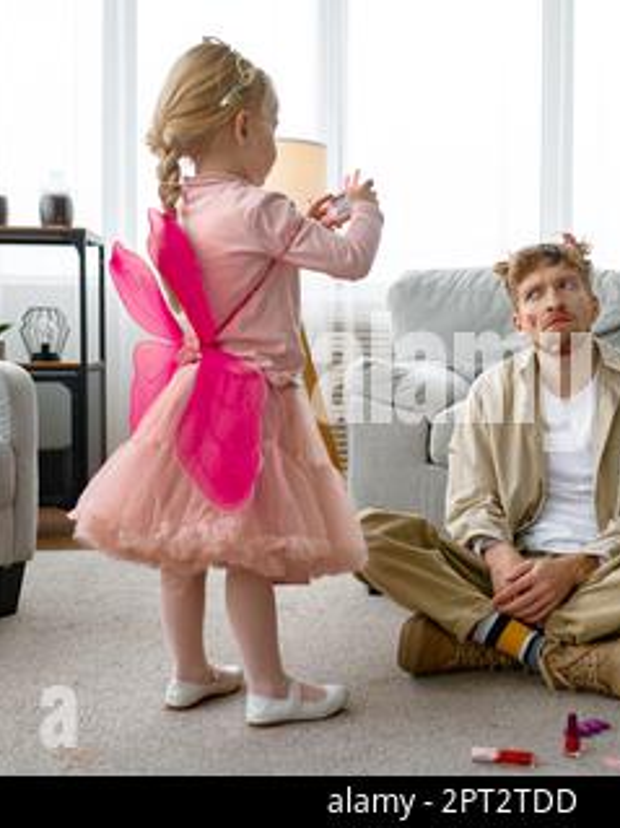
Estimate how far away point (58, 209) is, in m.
3.86
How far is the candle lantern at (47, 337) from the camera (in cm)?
416.8
